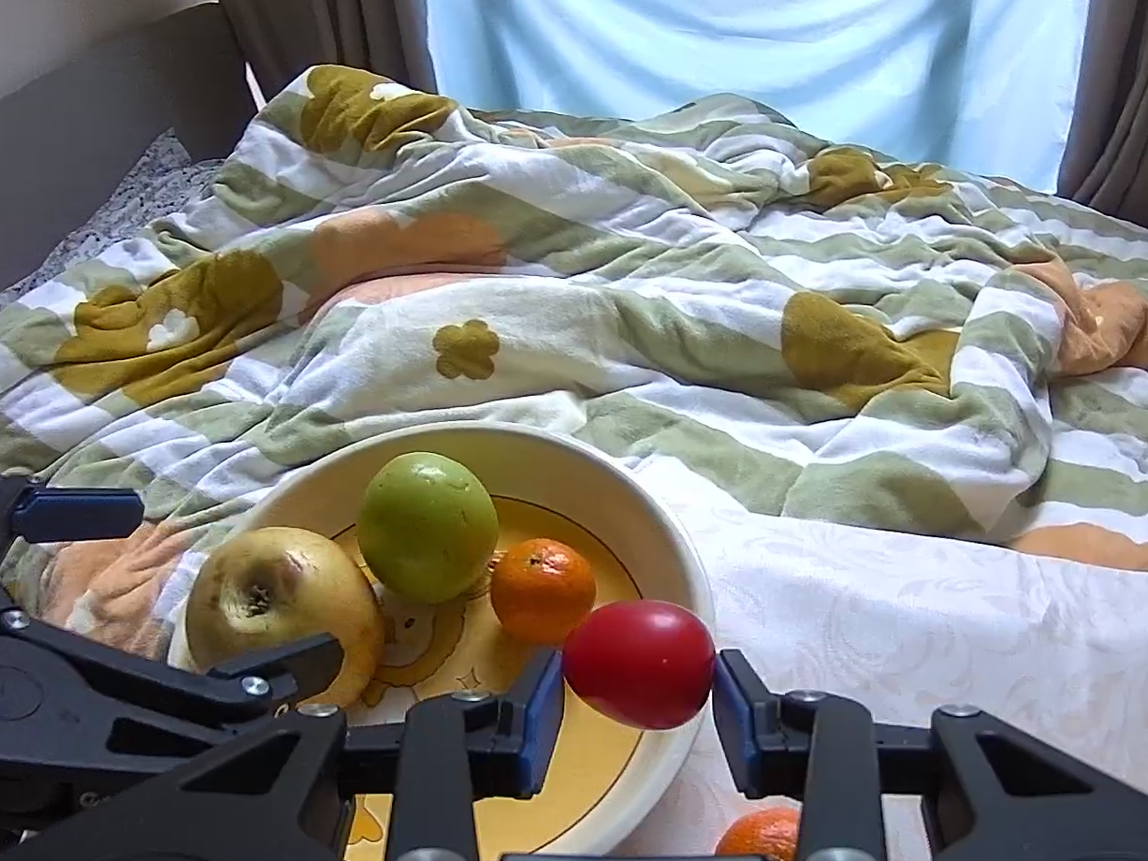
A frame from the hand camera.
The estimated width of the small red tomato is 3.0 cm.
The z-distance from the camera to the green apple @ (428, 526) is 23.1 cm.
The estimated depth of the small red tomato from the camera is 13.4 cm.
